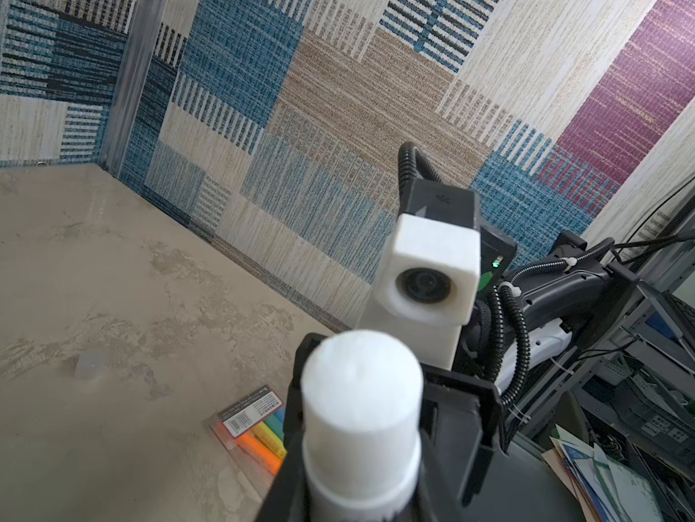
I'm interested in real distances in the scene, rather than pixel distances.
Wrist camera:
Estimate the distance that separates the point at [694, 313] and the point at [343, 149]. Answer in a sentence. Going straight from the point at [694, 313] to the point at [343, 149] covers 64.4 cm.
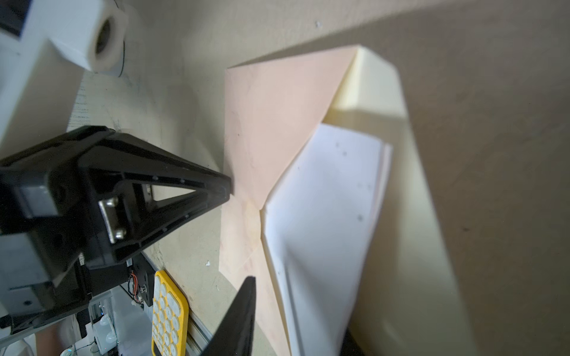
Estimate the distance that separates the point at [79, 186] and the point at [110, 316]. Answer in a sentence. Going straight from the point at [79, 186] to the point at [110, 316] covers 91.1 cm.
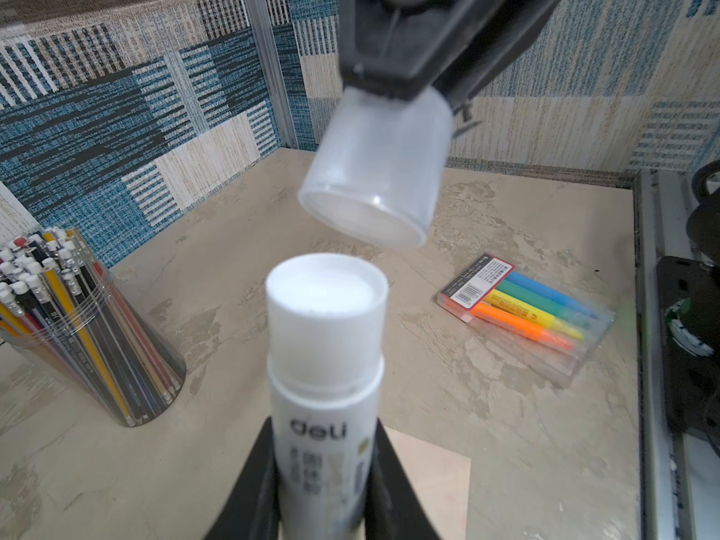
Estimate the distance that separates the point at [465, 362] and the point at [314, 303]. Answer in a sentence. Going straight from the point at [465, 362] to the point at [314, 303] covers 30.2 cm.
